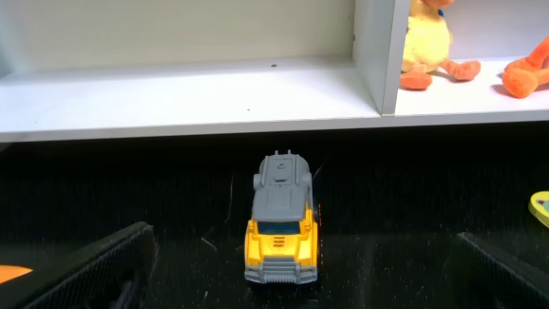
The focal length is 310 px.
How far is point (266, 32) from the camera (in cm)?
43.4
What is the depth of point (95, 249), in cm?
7.9
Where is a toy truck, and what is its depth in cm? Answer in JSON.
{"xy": [281, 223], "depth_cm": 22.6}
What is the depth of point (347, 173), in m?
0.372
